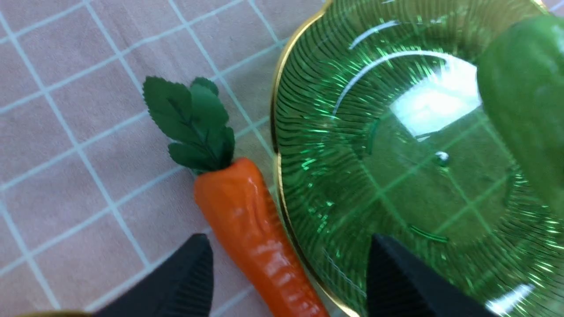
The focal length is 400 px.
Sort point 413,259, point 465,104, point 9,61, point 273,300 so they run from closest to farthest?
1. point 413,259
2. point 273,300
3. point 9,61
4. point 465,104

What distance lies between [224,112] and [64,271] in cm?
12.3

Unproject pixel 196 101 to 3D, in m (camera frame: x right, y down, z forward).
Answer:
(-0.048, -0.034, 0.218)

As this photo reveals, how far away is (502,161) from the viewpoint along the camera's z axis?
29.6 cm

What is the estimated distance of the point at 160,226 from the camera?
0.769 ft

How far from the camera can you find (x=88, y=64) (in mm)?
254

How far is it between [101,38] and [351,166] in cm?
18.4

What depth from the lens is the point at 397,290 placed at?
0.093 metres

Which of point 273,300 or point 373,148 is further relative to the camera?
point 373,148

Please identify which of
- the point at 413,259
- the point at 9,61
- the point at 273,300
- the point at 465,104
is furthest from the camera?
the point at 465,104

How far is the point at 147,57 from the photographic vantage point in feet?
0.861

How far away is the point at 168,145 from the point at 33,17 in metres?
0.127

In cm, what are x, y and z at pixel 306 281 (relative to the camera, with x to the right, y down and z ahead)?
(1.2, 6.4, 21.4)

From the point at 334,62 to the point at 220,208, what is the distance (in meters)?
0.125

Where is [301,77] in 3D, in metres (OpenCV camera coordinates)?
(0.011, -0.054, 0.248)

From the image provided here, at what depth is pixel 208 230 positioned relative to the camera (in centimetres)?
23.8

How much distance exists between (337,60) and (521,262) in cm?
18.3

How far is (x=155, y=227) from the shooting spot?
9.20 inches

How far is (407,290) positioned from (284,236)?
0.432 feet

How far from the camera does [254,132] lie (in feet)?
0.857

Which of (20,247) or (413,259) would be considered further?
(20,247)

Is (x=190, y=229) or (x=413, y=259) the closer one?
(x=413, y=259)

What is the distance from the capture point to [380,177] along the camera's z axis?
0.886 ft
